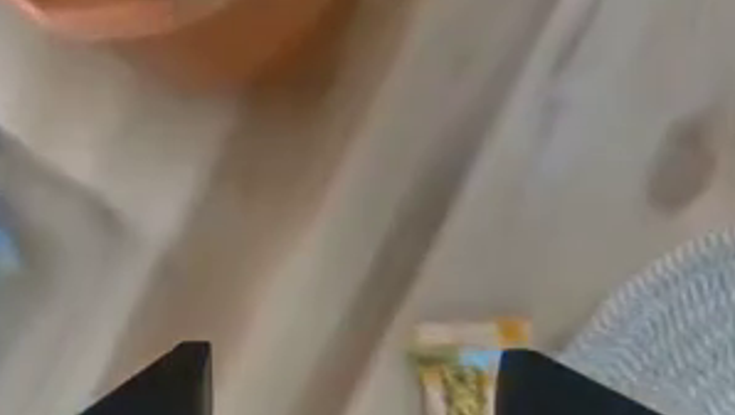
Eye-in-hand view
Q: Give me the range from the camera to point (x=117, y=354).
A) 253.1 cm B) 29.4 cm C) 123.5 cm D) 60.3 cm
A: B
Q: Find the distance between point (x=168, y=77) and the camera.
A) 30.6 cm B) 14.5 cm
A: A
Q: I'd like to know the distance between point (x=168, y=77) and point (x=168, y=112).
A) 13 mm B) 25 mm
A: A
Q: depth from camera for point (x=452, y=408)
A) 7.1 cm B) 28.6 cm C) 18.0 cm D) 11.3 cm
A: B
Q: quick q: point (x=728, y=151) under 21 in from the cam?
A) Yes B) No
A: A
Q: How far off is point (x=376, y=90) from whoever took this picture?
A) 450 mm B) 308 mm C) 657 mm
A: B
